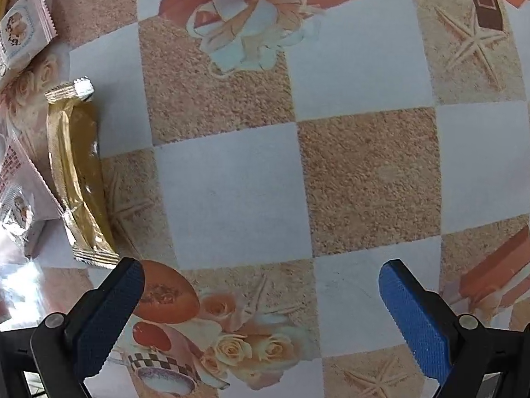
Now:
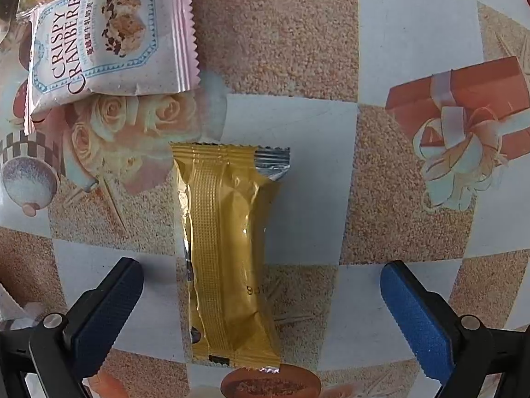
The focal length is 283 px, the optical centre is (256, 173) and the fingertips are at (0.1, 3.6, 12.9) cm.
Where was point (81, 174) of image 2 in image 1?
[15, 131]
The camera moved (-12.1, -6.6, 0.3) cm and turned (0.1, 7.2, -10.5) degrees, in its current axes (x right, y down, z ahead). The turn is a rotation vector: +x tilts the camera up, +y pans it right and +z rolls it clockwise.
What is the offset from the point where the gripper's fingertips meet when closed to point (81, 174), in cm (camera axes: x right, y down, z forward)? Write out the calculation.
Same point in image 1: (15, 131)
Lens distortion: too large to triangulate
Depth ≈ 11.5 cm
Right of the camera ≈ -8.2 cm
Down from the camera ≈ 0.0 cm
From the fingertips = (right, down, depth) − fingertips = (-8.2, 0.0, 11.5) − (0.1, 3.6, 12.9) = (-8.3, -3.6, -1.4) cm
Between the fingers? no
